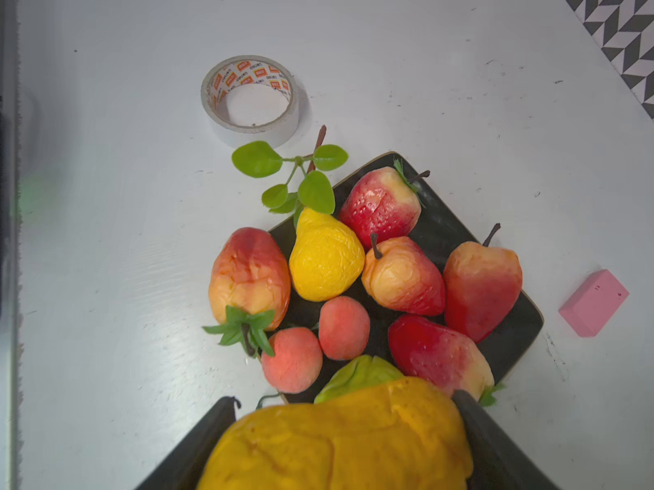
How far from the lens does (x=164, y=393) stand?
0.202 metres

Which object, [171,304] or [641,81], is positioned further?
[641,81]

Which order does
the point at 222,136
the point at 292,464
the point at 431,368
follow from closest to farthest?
the point at 292,464 < the point at 431,368 < the point at 222,136

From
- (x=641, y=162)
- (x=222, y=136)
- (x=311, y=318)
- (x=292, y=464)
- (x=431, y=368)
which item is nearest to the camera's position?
(x=292, y=464)

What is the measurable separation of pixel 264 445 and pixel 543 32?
1.860ft

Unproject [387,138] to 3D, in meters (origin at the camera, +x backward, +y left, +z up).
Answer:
(-0.304, -0.067, 0.109)

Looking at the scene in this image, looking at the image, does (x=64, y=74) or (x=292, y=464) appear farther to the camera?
(x=64, y=74)

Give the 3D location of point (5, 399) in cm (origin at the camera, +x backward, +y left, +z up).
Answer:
(-19.1, 23.0, -10.3)

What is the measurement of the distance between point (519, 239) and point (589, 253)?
2.93 inches

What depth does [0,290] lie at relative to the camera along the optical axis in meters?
0.212

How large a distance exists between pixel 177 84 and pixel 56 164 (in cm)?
14.0

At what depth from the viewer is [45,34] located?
0.311 meters

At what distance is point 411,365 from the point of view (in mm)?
186

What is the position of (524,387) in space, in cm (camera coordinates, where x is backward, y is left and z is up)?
(-22.8, -16.5, -11.2)

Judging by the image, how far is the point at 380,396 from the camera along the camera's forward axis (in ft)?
0.250

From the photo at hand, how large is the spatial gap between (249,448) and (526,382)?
0.257 meters

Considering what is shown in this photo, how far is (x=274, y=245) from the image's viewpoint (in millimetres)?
206

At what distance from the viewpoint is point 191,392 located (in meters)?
0.204

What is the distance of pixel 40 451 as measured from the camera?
183 millimetres

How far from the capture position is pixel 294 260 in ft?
0.650

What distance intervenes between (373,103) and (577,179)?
0.240m

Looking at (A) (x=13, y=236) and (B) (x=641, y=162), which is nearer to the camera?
(A) (x=13, y=236)

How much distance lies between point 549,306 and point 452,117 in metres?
0.213
